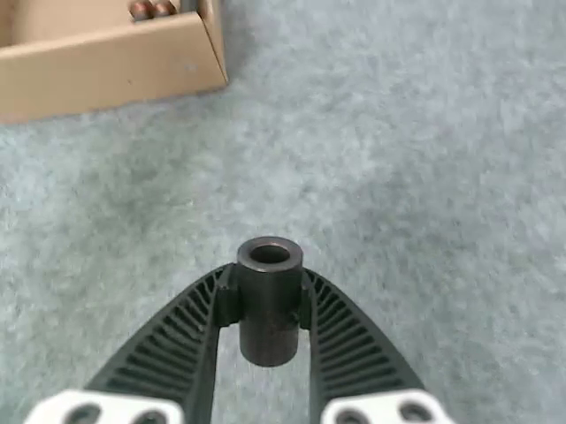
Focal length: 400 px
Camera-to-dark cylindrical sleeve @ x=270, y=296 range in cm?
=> 12.0 centimetres
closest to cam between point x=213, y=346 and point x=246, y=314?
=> point x=213, y=346
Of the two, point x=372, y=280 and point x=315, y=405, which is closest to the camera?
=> point x=315, y=405
